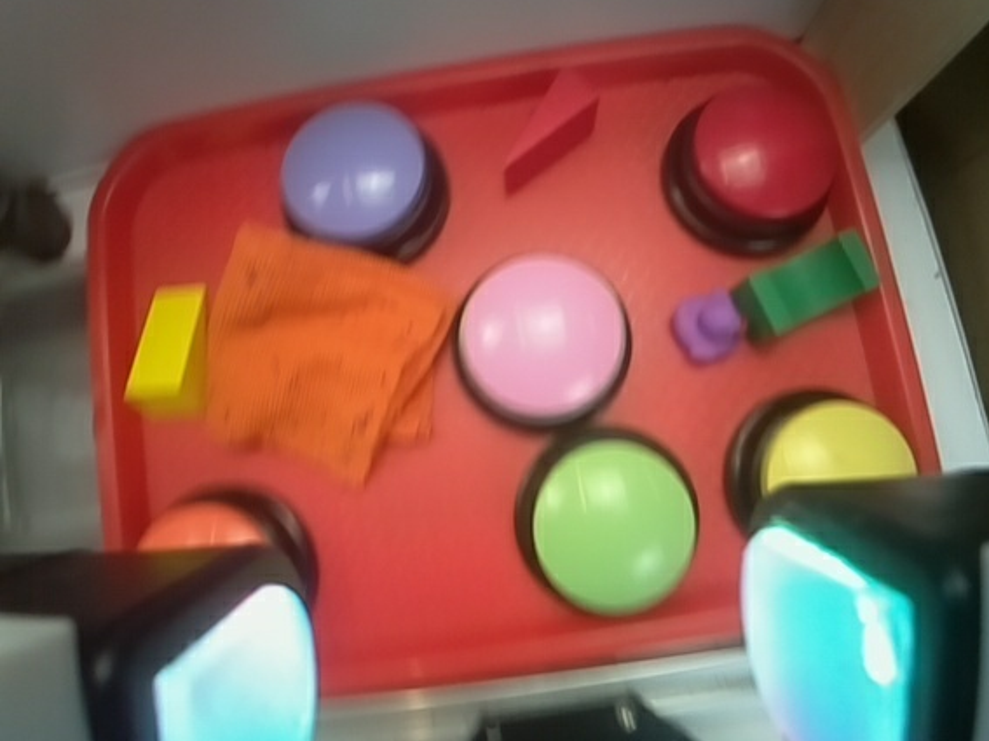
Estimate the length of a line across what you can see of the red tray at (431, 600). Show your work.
Physical size ≈ 41.0 cm
Edge pixels: (96, 430), (900, 307)
Size in pixels = sqrt((900 - 96)^2 + (430 - 307)^2) = 813 px
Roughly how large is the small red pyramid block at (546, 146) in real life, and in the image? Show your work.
Physical size ≈ 5.7 cm
Edge pixels: (524, 184), (585, 84)
Size in pixels = sqrt((585 - 524)^2 + (184 - 84)^2) = 117 px
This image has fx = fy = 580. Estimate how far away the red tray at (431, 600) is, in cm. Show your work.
Depth = focal length * physical size / size in pixels = 580 * 41.0 / 813 = 29.2 cm
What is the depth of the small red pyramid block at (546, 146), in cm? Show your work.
Depth = focal length * physical size / size in pixels = 580 * 5.7 / 117 = 28.3 cm
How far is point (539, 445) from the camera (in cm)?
28.5
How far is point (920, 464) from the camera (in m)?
0.264
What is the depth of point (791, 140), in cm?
27.0
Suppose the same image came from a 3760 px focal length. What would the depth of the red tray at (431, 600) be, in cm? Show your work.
Depth = focal length * physical size / size in pixels = 3760 * 41.0 / 813 = 189.6 cm
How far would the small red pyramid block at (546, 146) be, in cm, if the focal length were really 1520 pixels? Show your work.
Depth = focal length * physical size / size in pixels = 1520 * 5.7 / 117 = 74.1 cm
